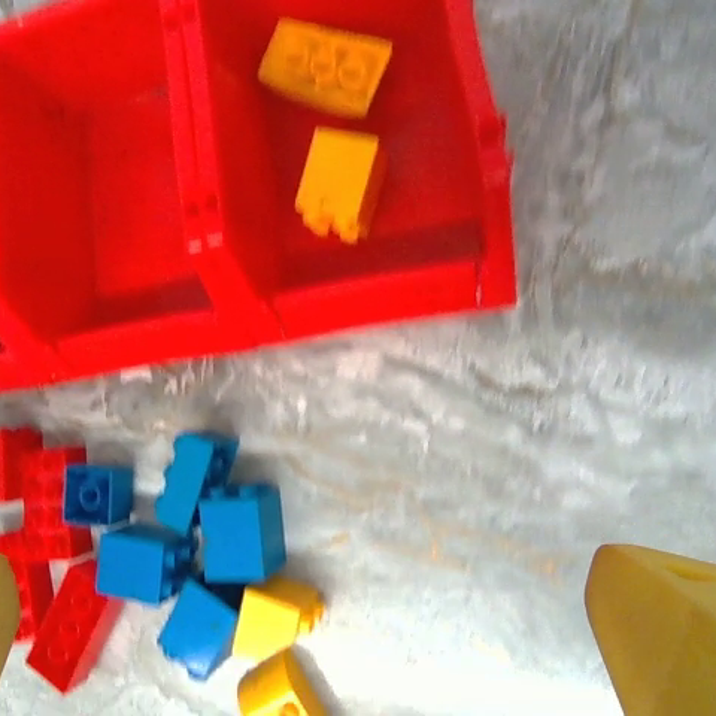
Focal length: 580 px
### tool tip to the yellow-orange lego near 325,67, in tool frame
(in millimetres) Positive means left and down and forward.
-15, -80, +258

### Is the blue lego near 242,522 within a radius of 150 mm around the gripper fingertips?
Nope

### What's the horizontal offset of the blue brick near 146,560 from the tool tip in this view (millimetres)? Use signs: + is left.
+76

